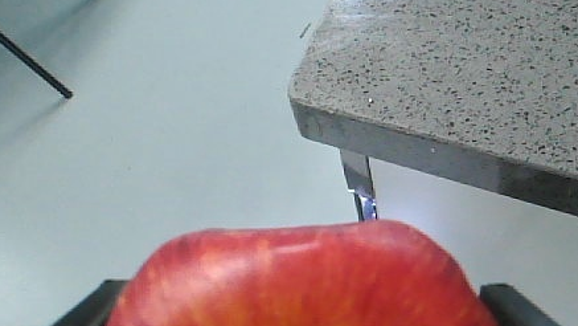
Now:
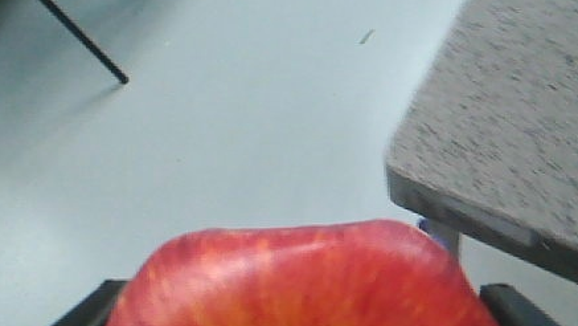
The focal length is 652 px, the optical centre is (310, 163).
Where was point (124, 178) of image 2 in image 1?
[77, 190]
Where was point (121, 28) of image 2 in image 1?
[61, 44]
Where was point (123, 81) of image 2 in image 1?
[67, 96]
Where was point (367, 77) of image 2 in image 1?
hidden
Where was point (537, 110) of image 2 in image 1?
[421, 36]
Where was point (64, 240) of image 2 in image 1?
[20, 258]
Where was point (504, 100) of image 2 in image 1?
[391, 30]
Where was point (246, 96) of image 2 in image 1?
[193, 99]
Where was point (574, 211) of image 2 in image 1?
[454, 115]
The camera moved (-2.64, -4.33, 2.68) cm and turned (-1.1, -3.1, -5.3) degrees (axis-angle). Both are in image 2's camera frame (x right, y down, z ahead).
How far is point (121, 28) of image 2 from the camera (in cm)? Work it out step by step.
Match in image 1: (61, 44)
Lens distortion: small
With the camera's turn undone = (61, 44) rotated by (1.1, 3.1, 5.3) degrees = (112, 13)
Disparity in y = 13 - 28 = -15 px
Pixels from centre = 13 - 163 = -150 px
Depth = (focal length · move down - pixels from centre · move ahead) / disparity = (652 · (-4.33) - (-150) · 2.68) / (-15) = (-2823.16 - (-402)) / (-15) = -2421.16 / (-15) = 161.4 cm
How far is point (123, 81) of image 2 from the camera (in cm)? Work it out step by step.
Match in image 1: (67, 96)
Lens distortion: small
With the camera's turn undone = (67, 96) rotated by (1.1, 3.1, 5.3) degrees = (113, 64)
Disparity in y = 64 - 81 = -17 px
Pixels from centre = 64 - 163 = -99 px
Depth = (focal length · move down - pixels from centre · move ahead) / disparity = (652 · (-4.33) - (-99) · 2.68) / (-17) = (-2823.16 - (-265.32)) / (-17) = -2557.84 / (-17) = 150.5 cm
